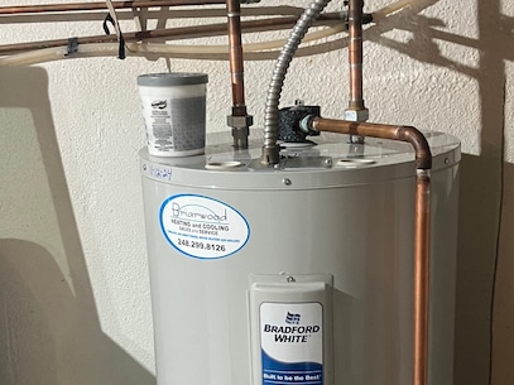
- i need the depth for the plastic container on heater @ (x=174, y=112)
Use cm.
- ~202.9 cm
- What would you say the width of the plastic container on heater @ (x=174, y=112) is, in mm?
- ~109 mm
